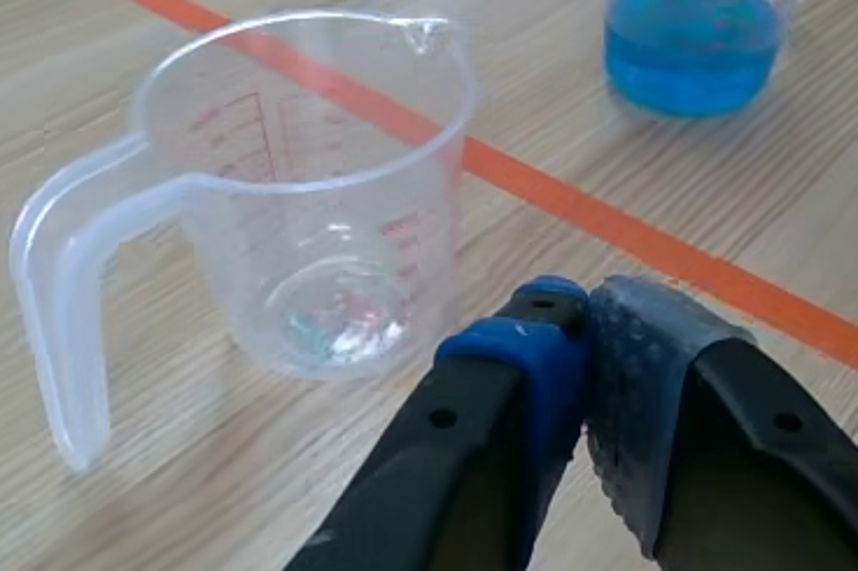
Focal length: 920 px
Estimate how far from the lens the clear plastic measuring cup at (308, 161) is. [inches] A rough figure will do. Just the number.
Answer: 12
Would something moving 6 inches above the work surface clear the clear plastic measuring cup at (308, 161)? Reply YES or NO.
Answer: YES
